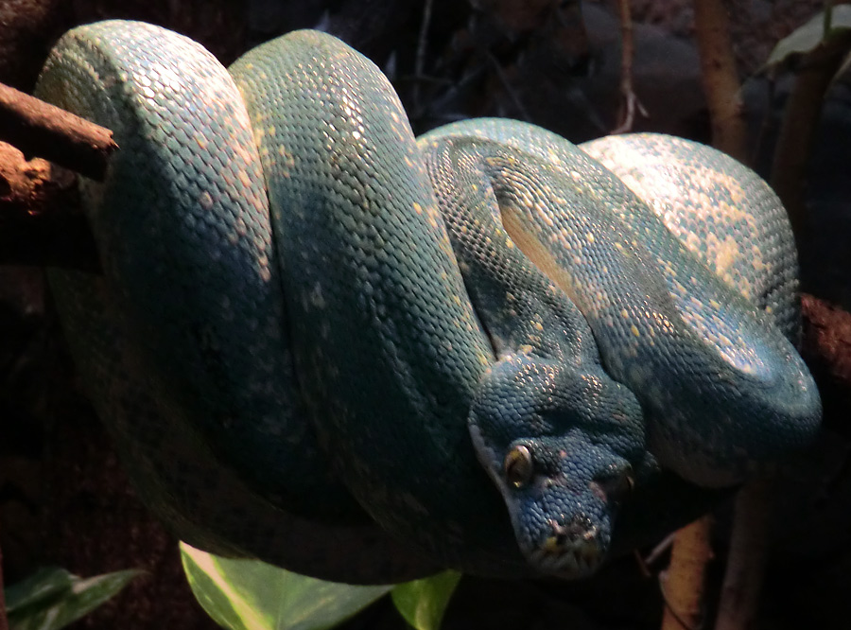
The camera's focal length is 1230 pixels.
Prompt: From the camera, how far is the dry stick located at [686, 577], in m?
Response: 0.307m

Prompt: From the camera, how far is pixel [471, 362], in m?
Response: 0.174m

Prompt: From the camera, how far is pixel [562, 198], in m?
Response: 0.199m

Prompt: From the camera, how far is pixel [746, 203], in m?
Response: 0.221m

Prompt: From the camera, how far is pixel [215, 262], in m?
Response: 0.171m

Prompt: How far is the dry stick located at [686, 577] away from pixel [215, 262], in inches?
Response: 7.1in

